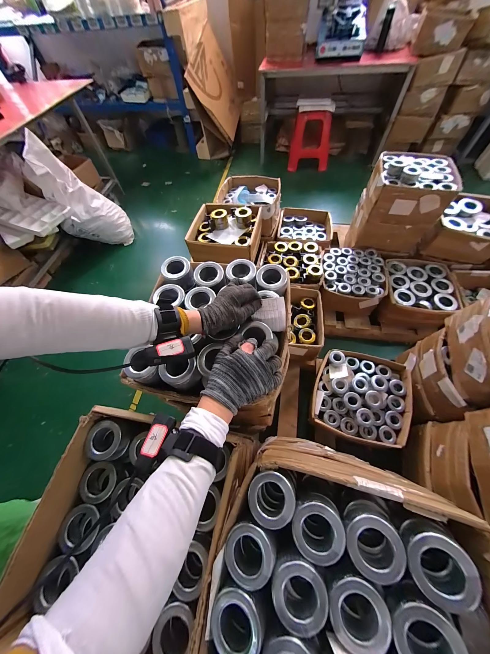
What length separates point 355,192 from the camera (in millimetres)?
1930

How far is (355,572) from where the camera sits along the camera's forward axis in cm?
27.0

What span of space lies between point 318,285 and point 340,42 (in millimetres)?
2240

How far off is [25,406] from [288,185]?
2778 mm

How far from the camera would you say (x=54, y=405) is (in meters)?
1.296

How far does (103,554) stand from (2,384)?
1741mm

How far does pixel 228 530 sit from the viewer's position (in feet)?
1.048

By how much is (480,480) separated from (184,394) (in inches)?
29.55

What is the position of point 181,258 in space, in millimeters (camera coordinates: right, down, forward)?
(-156, -167, 515)

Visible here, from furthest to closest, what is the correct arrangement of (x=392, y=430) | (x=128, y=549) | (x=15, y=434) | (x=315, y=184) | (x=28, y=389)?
(x=315, y=184) > (x=28, y=389) > (x=15, y=434) > (x=392, y=430) > (x=128, y=549)

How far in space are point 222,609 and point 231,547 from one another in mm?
65

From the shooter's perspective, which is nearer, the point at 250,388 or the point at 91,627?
the point at 91,627

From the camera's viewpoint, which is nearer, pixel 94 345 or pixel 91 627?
pixel 91 627

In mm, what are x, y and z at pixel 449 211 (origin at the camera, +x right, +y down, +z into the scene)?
(1109, -626, 1147)

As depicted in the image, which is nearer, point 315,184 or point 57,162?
point 57,162

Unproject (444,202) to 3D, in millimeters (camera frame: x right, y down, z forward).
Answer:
(896, -559, 951)

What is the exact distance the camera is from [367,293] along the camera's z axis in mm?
1051

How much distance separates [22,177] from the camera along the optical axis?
1473 millimetres

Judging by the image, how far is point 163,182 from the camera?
7.429 feet

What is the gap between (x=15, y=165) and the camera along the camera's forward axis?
57.85 inches

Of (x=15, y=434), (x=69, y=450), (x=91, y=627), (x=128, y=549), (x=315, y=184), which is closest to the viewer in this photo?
(x=91, y=627)

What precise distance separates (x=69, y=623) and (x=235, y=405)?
8.93 inches

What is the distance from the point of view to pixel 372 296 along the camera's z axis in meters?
1.052
